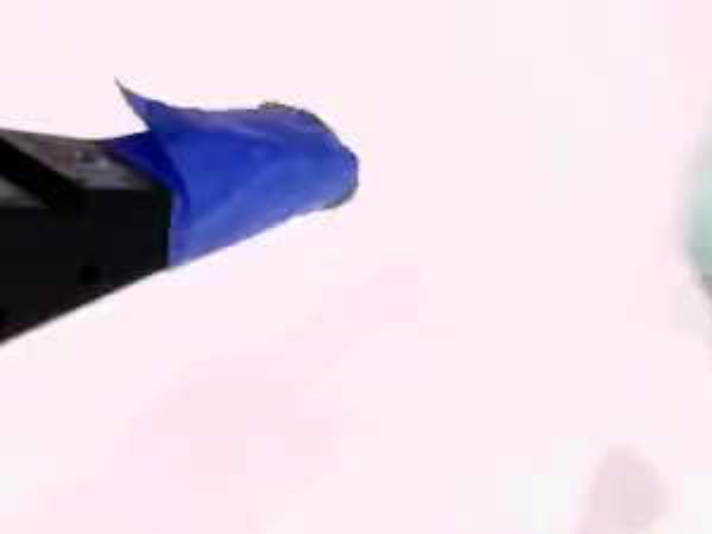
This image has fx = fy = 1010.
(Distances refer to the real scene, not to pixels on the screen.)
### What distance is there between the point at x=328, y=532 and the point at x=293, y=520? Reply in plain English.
It's about 11 millimetres.

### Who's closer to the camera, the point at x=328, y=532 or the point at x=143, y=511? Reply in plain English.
The nearer one is the point at x=328, y=532.

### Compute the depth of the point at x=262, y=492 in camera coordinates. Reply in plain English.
That's 230 millimetres.

